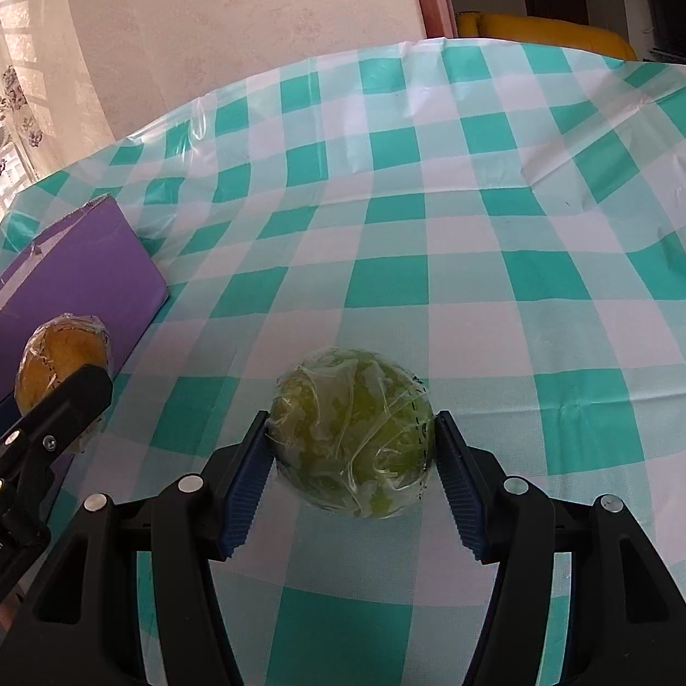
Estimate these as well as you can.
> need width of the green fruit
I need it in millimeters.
Approximately 53 mm
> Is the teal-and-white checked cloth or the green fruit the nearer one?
The green fruit
